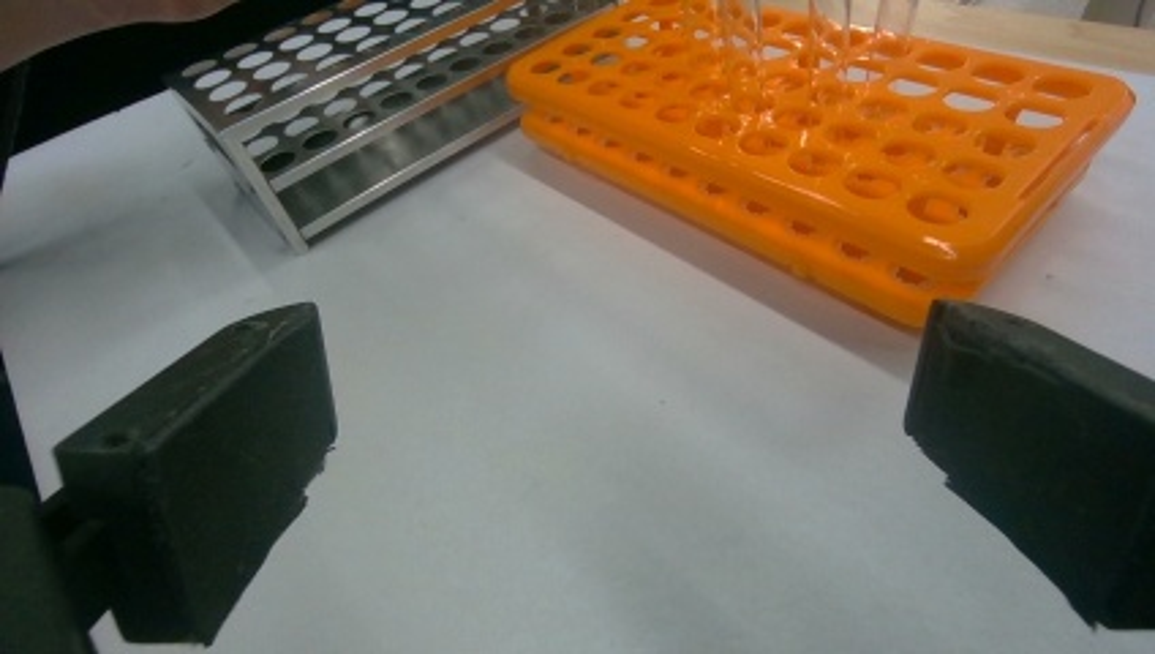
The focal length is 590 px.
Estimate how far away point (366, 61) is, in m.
0.285
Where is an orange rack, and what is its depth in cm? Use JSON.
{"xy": [883, 178], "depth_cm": 20.7}
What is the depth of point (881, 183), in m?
0.207
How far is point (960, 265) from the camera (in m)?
0.181
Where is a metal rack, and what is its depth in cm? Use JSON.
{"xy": [341, 118], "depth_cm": 31.1}
